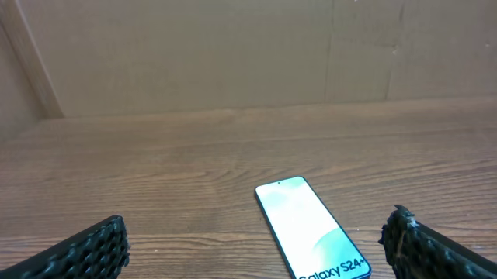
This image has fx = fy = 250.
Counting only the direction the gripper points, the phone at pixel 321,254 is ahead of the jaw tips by 4 in.
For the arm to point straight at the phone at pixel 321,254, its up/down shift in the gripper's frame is 6 in down.
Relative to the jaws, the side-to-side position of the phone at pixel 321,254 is 3 in right.
